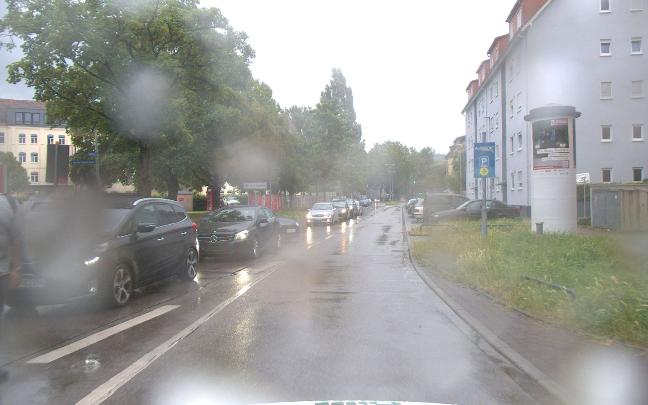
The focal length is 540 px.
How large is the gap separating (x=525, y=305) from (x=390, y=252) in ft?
30.8

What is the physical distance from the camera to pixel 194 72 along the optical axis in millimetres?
17051

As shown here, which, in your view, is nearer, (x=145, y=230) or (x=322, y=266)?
(x=145, y=230)

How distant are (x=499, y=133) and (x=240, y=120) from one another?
86.4 feet

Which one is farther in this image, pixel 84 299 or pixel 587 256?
pixel 587 256

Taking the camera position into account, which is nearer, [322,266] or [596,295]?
[596,295]

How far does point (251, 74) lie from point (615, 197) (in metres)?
15.7

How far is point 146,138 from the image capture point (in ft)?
59.3

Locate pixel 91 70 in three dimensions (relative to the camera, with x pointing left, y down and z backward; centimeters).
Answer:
(717, -369, -1645)

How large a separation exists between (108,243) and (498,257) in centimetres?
681

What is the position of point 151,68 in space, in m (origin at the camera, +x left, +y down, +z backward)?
(4.98, -3.50, -15.25)

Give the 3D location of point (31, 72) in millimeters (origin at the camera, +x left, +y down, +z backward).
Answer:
(8981, -3653, -16414)

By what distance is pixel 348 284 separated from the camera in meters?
10.4

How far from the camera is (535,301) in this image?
7414 mm

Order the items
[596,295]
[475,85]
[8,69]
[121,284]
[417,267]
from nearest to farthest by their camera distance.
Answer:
[596,295] < [121,284] < [417,267] < [8,69] < [475,85]

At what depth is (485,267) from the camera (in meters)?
9.84

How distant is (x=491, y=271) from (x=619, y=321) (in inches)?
139

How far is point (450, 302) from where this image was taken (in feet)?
27.3

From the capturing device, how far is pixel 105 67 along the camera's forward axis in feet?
53.4

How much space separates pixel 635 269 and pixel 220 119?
2492 centimetres

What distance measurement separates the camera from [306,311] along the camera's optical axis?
775 centimetres

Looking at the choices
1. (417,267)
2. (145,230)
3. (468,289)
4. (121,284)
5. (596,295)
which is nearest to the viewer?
(596,295)

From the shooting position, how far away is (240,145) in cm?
3374
